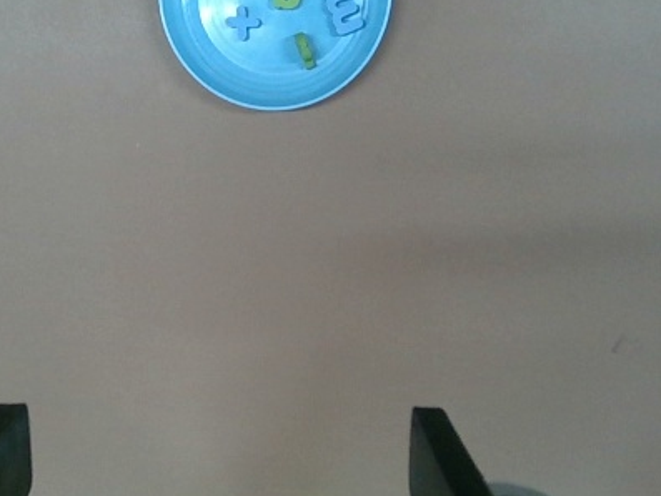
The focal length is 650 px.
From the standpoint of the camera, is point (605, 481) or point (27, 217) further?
point (605, 481)

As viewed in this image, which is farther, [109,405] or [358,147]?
[109,405]

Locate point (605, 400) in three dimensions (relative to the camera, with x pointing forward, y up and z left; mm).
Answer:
(677, -148, -268)

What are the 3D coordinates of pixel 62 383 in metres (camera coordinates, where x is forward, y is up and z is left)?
(0.645, -0.139, 0.275)

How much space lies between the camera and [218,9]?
549 mm

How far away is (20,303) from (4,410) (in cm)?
53.4

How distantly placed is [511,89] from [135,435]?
1.645ft

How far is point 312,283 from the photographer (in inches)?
24.76

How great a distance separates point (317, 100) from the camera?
0.555 meters

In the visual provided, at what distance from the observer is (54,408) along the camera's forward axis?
652 millimetres

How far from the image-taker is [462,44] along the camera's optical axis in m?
0.576

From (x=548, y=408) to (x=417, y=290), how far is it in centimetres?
18.2

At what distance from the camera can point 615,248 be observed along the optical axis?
63.5 centimetres

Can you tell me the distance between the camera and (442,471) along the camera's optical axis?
0.129 metres

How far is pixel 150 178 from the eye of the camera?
59.3cm

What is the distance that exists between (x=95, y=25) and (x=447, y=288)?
410mm

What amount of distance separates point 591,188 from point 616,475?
0.979 feet

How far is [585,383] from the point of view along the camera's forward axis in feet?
2.202

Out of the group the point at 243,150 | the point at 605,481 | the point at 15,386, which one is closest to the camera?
the point at 243,150

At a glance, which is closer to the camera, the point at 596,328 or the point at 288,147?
the point at 288,147

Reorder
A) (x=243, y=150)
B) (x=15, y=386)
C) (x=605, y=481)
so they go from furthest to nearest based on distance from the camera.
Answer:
(x=605, y=481), (x=15, y=386), (x=243, y=150)

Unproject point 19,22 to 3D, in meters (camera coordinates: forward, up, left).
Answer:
(0.548, 0.206, 0.284)

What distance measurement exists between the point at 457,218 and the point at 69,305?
38.6cm
